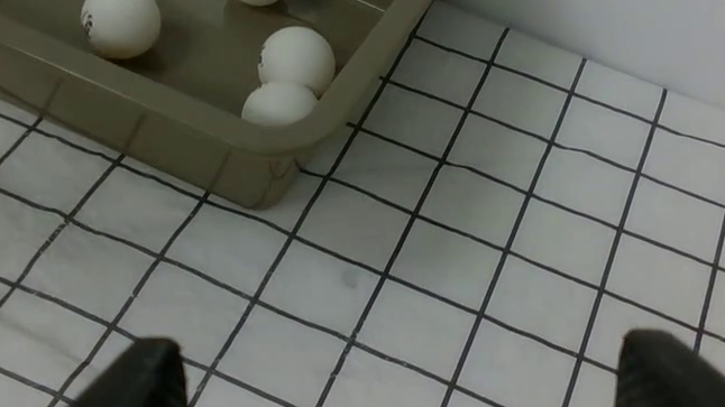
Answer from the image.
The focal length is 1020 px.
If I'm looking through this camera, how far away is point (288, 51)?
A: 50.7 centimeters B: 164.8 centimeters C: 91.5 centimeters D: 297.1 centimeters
A
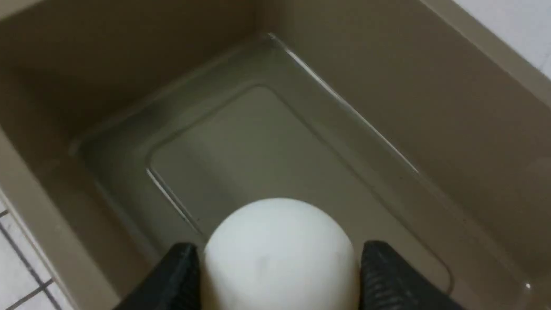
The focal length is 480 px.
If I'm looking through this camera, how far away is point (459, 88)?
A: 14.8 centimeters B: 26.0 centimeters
B
